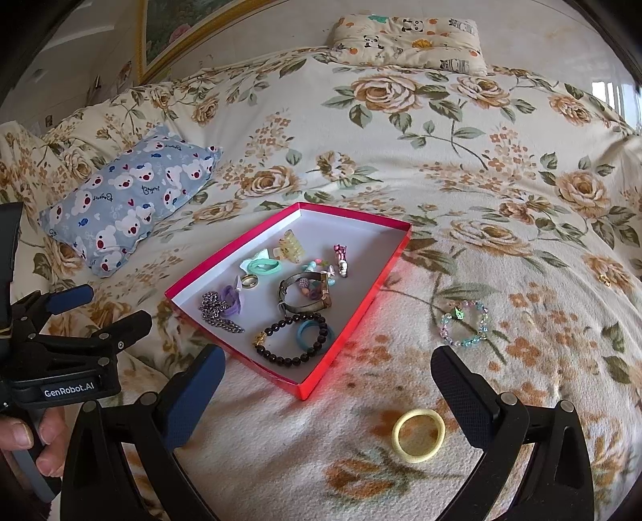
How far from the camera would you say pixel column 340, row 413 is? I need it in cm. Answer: About 16.0 cm from the camera.
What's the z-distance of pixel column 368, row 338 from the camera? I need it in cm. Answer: 21.8 cm, roughly.
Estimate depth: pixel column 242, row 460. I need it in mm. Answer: Looks like 132 mm.
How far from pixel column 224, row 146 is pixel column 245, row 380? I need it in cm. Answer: About 75.3 cm.
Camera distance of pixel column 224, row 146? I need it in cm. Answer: The depth is 68.0 cm.
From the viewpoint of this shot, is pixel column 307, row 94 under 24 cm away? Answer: no
